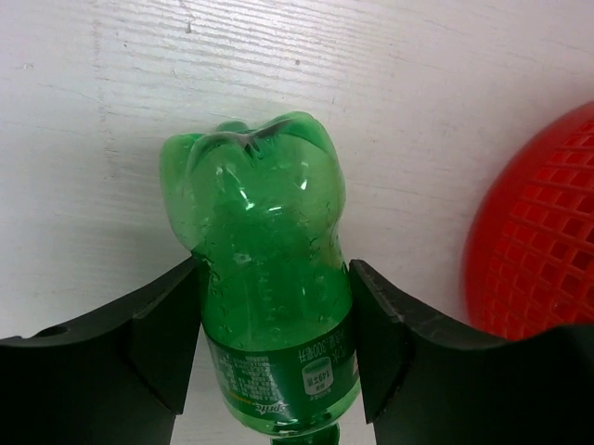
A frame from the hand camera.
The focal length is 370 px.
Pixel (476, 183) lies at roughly 179 millimetres from the camera.
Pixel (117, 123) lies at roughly 137 millimetres from the camera.
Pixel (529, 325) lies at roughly 149 millimetres from the camera.
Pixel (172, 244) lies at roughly 157 millimetres from the camera.
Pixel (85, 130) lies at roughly 136 millimetres from the camera.
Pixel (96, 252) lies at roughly 151 millimetres from the camera.
